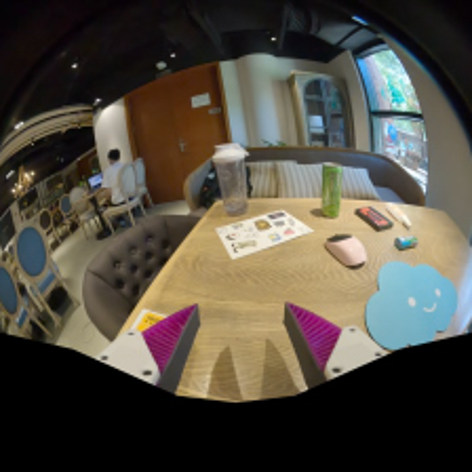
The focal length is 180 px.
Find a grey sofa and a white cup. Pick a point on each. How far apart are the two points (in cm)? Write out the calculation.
Grey sofa: pixel (131, 258), depth ≈ 64.2 cm
White cup: pixel (230, 178), depth ≈ 50.4 cm
Gap across the image ≈ 47.1 cm
Depth gap = 64.2 - 50.4 = 13.8 cm
Total distance = √(gap across the image² + depth gap²) = √(47.1² + 13.8²) = 49.1 cm
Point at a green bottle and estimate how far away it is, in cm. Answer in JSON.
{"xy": [331, 188], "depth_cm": 43.8}
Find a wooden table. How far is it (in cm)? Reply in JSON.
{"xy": [253, 296], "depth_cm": 29.3}
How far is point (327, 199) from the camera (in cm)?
45.9
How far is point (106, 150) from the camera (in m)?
2.744
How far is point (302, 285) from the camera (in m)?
0.295
